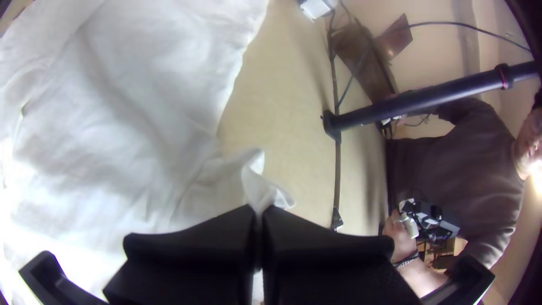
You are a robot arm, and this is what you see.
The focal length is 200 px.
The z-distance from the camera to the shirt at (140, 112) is 13.5 cm.
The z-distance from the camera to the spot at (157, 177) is 13.7 cm.
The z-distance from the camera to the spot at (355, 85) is 47.1 cm.
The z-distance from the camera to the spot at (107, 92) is 11.7 cm.
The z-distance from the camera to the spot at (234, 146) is 18.7 cm.
